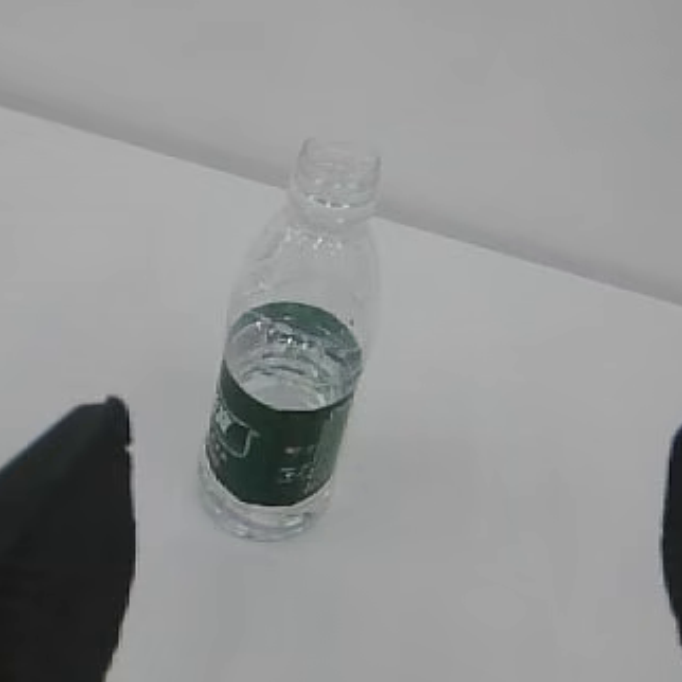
The bottle seen at 286,386 is at a depth of 15.3 in.
The off-center distance of the bottle seen at 286,386 from the gripper centerline is 1.5 in to the left.
